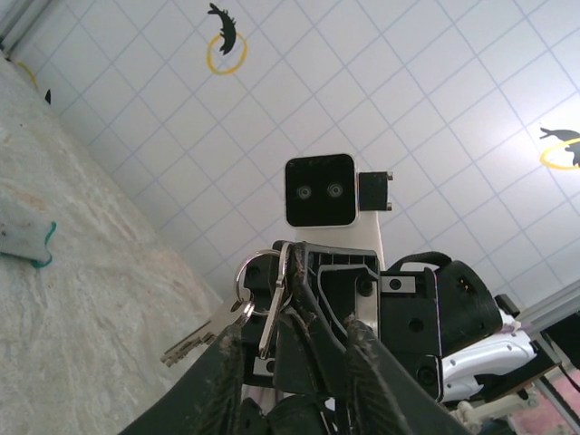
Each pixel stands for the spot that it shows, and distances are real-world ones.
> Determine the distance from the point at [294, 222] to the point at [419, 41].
54 centimetres
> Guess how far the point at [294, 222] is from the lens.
21 centimetres
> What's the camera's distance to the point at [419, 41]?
60 centimetres
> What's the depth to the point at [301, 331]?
12 centimetres
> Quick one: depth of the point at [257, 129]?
66 centimetres
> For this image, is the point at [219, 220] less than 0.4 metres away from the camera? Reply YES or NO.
NO
